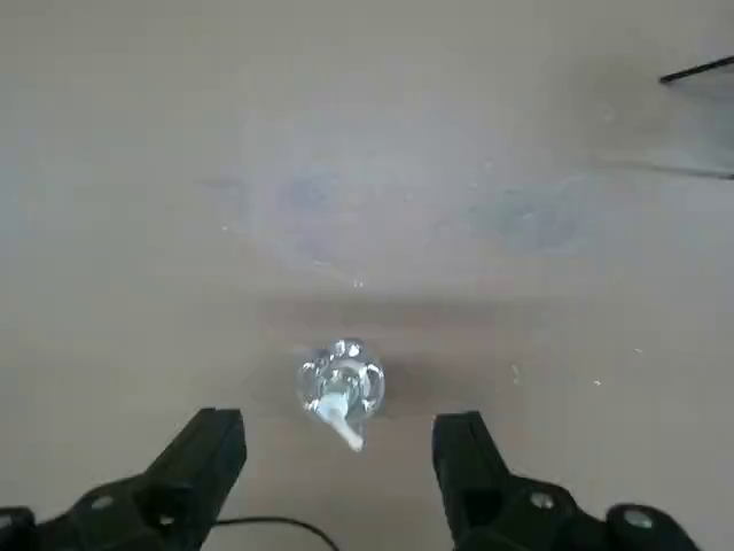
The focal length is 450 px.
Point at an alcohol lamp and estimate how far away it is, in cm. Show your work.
Position in the image: (340, 373)
Edge pixels: (309, 356), (376, 411)
Size in the image = sqrt((376 - 309)**2 + (411 - 356)**2) = 87 px
True size ~ 8.4 cm
Distance = focal length * true size / size in the image = 450 * 8.4 / 87 = 43.4 cm
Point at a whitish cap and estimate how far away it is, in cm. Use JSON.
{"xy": [340, 416], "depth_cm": 33.2}
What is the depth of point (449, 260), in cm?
42.3
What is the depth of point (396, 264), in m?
0.42
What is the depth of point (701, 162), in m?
0.41
